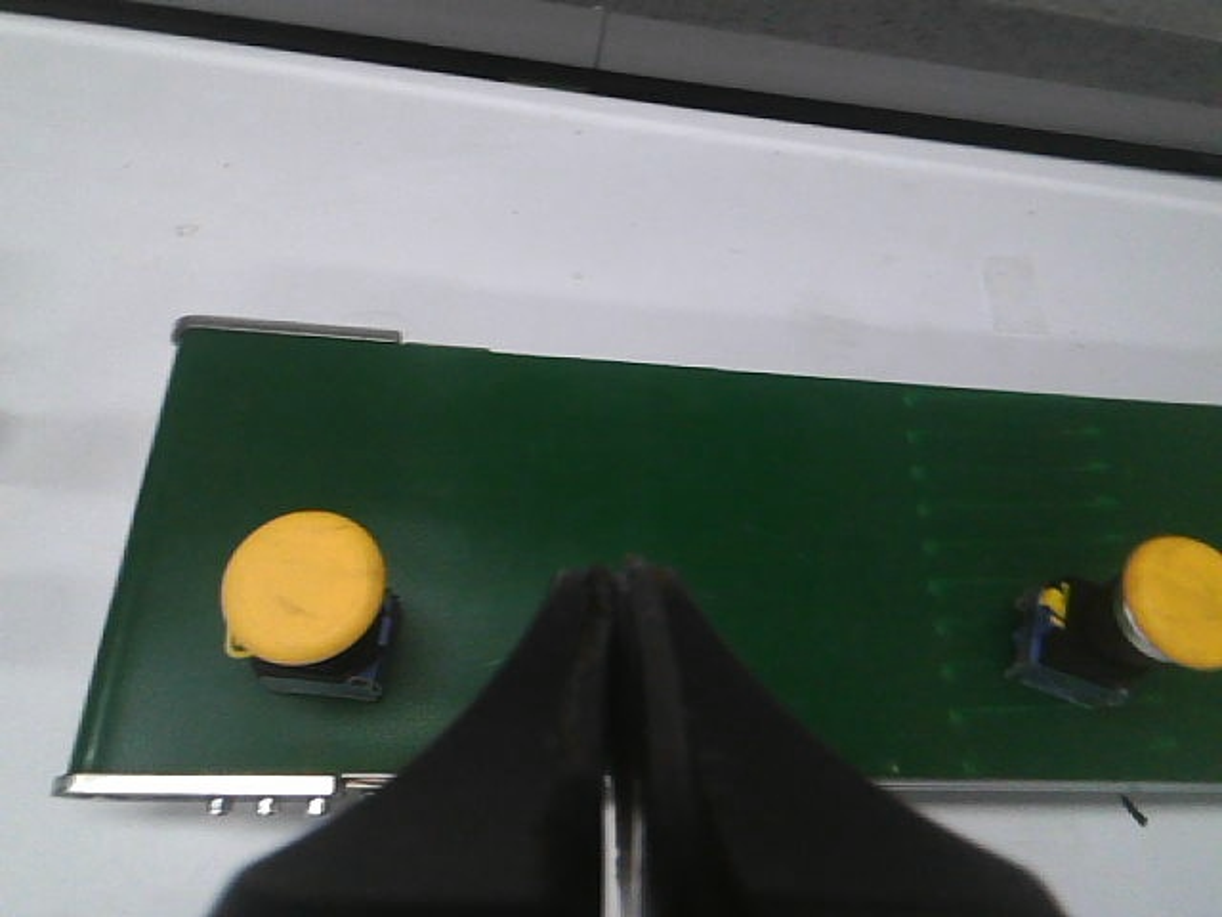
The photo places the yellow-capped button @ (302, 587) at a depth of 10 inches.
